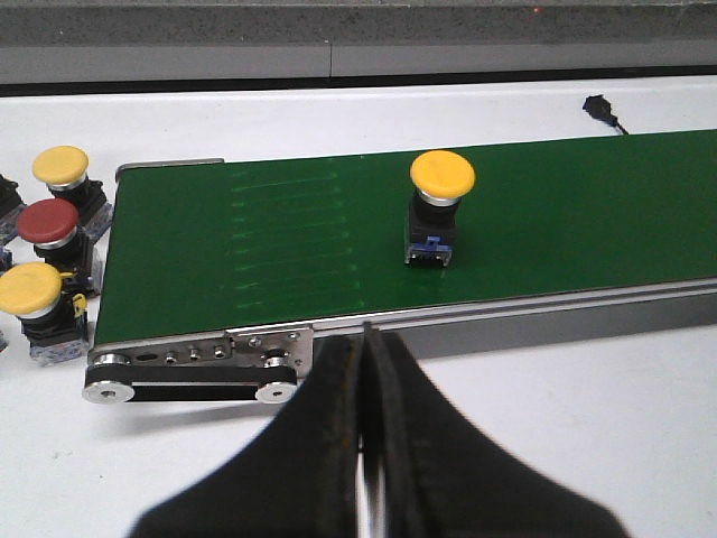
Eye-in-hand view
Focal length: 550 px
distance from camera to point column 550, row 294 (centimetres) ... 37
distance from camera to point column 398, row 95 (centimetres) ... 61
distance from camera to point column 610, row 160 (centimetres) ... 46
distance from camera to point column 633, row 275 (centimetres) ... 39
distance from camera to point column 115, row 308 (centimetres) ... 34
